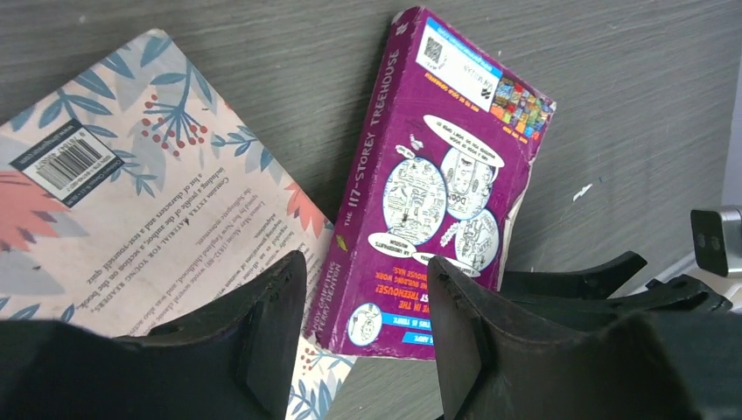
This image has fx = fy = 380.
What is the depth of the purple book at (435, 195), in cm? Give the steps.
Real span ≈ 19.4 cm
Endpoints: (390, 356), (478, 48)
Apparent span = √((478 − 390)² + (356 − 48)²) = 320 px
Distance = focal length × real span ÷ apparent span = 380 × 19.4 ÷ 320 = 23.0 cm
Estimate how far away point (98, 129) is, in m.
0.147
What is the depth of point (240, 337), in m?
0.072
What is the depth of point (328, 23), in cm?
21.5
